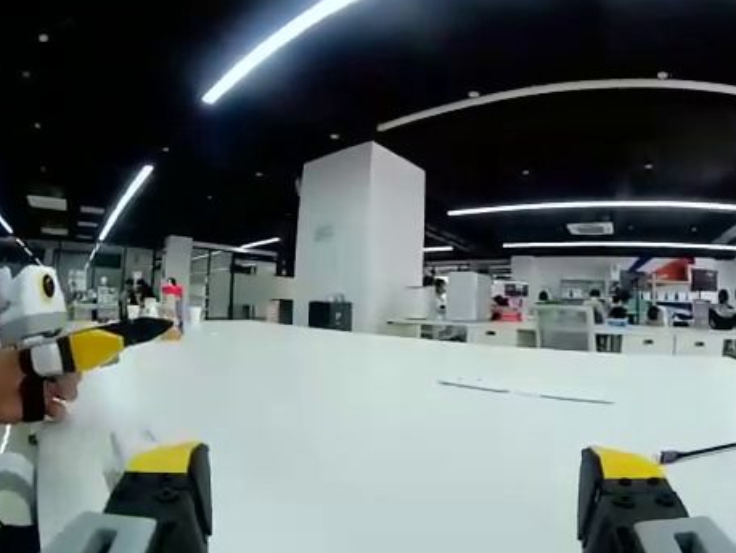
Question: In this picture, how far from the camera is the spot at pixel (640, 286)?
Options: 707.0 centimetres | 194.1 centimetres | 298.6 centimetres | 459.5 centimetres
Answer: 459.5 centimetres

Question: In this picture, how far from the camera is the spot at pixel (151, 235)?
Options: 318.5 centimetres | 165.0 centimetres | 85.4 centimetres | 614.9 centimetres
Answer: 614.9 centimetres

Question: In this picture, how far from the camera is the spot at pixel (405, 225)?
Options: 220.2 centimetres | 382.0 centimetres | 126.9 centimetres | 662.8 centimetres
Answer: 382.0 centimetres

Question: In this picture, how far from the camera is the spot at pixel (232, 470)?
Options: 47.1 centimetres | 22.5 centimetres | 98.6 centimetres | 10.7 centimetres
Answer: 22.5 centimetres

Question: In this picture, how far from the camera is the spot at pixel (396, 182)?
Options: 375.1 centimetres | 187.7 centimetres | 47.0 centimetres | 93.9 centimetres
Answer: 375.1 centimetres

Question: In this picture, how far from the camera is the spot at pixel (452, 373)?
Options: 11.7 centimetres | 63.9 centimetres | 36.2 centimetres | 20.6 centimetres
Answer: 63.9 centimetres

